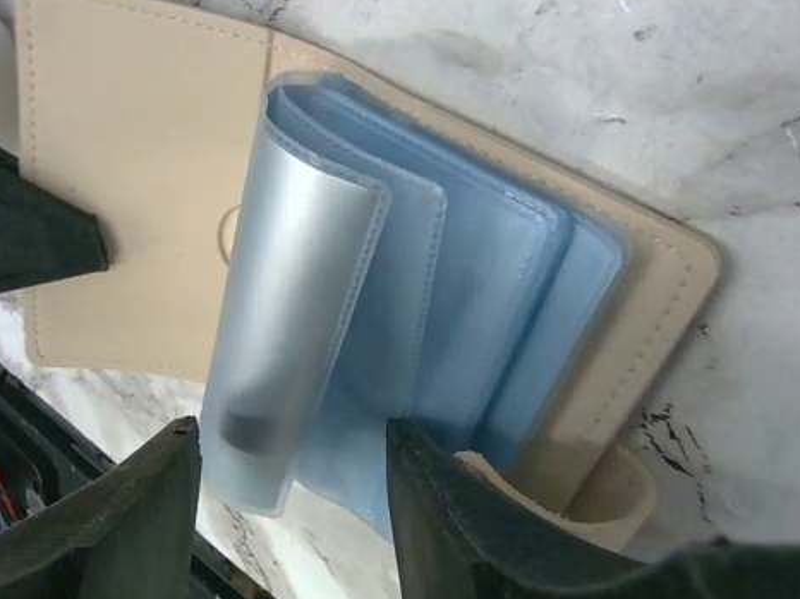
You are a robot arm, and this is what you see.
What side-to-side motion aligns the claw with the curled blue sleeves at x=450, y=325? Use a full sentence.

The arm's lateral step to align the jaws with the curled blue sleeves at x=450, y=325 is 1.2 in right.

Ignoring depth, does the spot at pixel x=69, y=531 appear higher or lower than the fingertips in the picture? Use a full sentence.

The spot at pixel x=69, y=531 is lower in the picture.

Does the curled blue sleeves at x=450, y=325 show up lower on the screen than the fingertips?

No.

